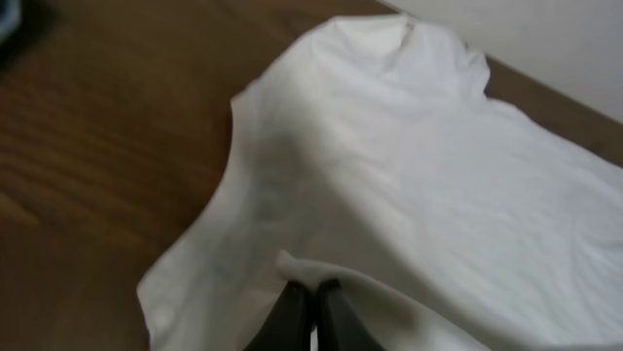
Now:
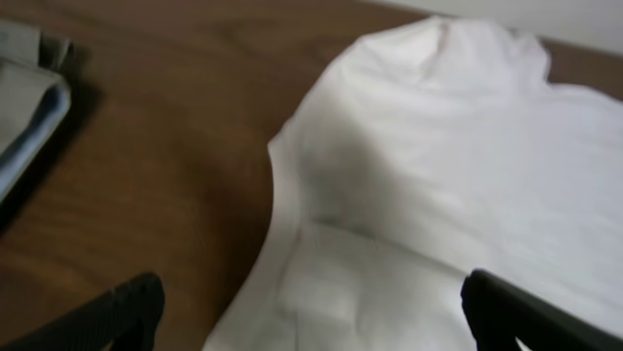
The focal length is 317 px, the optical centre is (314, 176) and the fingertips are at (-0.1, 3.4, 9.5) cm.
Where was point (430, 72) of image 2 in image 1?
[391, 64]
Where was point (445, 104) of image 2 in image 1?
[397, 95]
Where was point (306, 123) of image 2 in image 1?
[271, 87]
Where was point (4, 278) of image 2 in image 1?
out of view
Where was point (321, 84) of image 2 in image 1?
[290, 54]
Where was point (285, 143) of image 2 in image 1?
[248, 101]
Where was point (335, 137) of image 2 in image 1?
[294, 106]
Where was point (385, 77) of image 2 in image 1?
[351, 60]
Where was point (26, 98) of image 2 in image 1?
out of view
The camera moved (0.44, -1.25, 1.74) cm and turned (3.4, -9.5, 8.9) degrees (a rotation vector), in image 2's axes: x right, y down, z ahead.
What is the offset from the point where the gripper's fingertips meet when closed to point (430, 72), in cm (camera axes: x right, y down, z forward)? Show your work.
Match in image 1: (391, 64)
Lens distortion: small
With the camera's turn undone = (391, 64) rotated by (-3.4, 9.5, -8.9) degrees = (429, 65)
Shift in y = 65 - 72 = -7 px, too small to triangulate
Depth by eye ≈ 30.1 cm
Right of the camera = (x - centre x) · depth / focal length = (430 - 314) · 30.1 / 317 = 11.0 cm
Down from the camera = (y - centre y) · depth / focal length = (72 - 176) · 30.1 / 317 = -9.9 cm
From the fingertips = (right, down, depth) - fingertips = (11.0, -9.9, 30.1) - (-0.1, 3.4, 9.5) = (11.1, -13.3, 20.6) cm
Would the fingertips close on that exact spot? no
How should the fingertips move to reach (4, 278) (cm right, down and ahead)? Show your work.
Match in image 1: out of view, so can't triangulate
Depth by eye ≈ 18.7 cm
Right of the camera ≈ -18.5 cm
Down from the camera ≈ 6.1 cm
From the fingertips = (right, down, depth) - fingertips = (-18.5, 6.1, 18.7) - (-0.1, 3.4, 9.5) = (-18.4, 2.7, 9.2) cm
Would the fingertips close on that exact spot? no
